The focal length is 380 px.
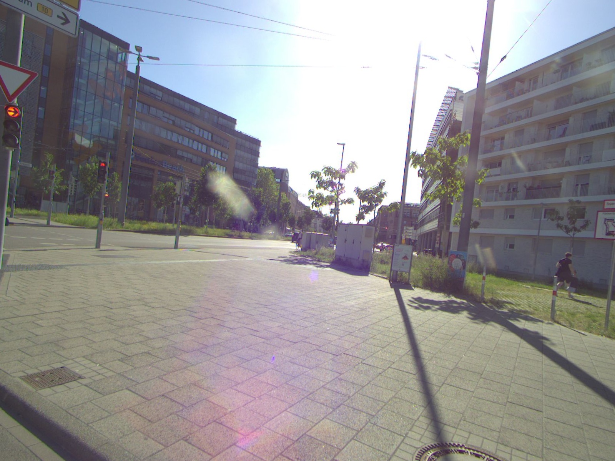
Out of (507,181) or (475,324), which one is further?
(507,181)

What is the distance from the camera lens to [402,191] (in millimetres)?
12832

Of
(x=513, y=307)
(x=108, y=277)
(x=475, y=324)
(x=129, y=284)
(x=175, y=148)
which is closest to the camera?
(x=475, y=324)

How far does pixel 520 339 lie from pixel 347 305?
3.10m

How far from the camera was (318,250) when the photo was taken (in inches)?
956

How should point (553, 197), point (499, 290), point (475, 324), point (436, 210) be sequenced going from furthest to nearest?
point (436, 210) → point (553, 197) → point (499, 290) → point (475, 324)

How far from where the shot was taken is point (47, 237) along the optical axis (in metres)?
16.4

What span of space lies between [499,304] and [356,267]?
23.5 ft

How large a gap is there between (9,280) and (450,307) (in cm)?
885

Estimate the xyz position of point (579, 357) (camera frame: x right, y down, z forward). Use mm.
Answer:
(3953, 1771, 5390)

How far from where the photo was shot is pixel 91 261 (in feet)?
34.3

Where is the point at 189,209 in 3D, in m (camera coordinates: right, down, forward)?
(-23.61, -4.07, 76.79)

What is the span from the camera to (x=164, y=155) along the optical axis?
7898 cm

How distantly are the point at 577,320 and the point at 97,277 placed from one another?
34.9ft

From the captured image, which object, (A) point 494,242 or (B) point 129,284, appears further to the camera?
(A) point 494,242

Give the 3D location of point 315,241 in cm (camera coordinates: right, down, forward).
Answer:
(60, 76, 2665)

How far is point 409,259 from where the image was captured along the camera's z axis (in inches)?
502

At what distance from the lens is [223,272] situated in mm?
10699

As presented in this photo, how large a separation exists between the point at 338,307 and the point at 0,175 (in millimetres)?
63858

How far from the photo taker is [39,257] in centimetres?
1024

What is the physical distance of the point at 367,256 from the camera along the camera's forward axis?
16394 mm

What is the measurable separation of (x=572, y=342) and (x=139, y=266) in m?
10.0

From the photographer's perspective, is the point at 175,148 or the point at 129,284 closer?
the point at 129,284
